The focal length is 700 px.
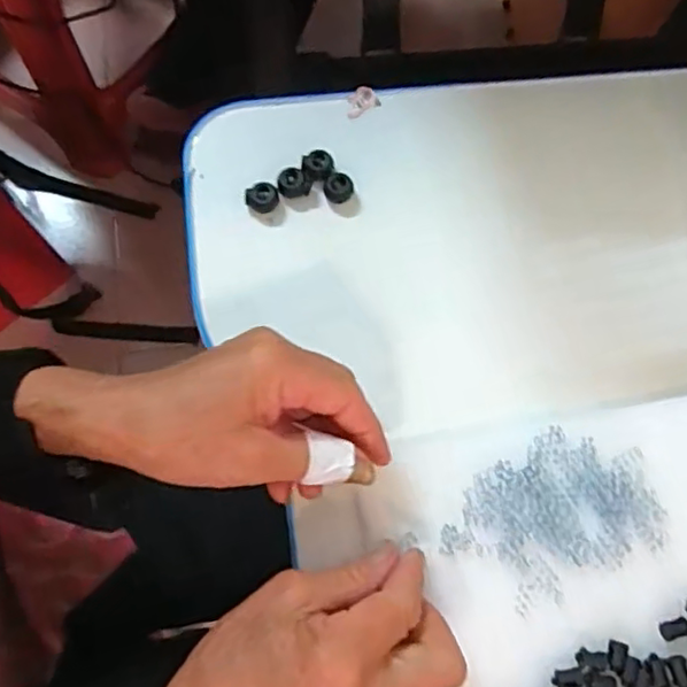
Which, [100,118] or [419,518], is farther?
[100,118]

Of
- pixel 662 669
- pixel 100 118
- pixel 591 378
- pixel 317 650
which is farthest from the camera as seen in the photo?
pixel 100 118

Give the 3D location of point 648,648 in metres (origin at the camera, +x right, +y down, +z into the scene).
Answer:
(0.152, 0.152, 0.349)

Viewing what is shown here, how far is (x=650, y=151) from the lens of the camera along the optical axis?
436 mm

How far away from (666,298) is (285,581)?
27.4cm

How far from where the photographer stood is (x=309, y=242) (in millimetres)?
412

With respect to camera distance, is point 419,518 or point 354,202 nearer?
point 419,518

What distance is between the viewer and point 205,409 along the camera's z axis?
0.300 meters

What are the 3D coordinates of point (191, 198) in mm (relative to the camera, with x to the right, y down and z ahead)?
(-91, -87, 418)

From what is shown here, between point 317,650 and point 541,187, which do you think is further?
point 541,187

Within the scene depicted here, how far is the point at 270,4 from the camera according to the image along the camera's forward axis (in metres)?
0.910

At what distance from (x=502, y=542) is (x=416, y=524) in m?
0.045

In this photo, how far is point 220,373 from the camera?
1.002 feet

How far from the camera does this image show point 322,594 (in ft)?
1.047

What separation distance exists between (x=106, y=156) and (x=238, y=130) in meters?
0.780

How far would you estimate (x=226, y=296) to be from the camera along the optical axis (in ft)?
1.298

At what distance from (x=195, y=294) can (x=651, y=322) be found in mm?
266

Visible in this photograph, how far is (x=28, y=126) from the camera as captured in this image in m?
1.086

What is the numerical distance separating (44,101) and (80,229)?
0.653ft

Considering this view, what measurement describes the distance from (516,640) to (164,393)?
212mm

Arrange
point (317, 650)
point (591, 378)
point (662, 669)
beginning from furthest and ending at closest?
1. point (591, 378)
2. point (662, 669)
3. point (317, 650)

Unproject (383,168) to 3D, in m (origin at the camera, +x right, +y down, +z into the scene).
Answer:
(0.024, -0.106, 0.424)

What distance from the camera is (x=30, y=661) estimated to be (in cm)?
43.2
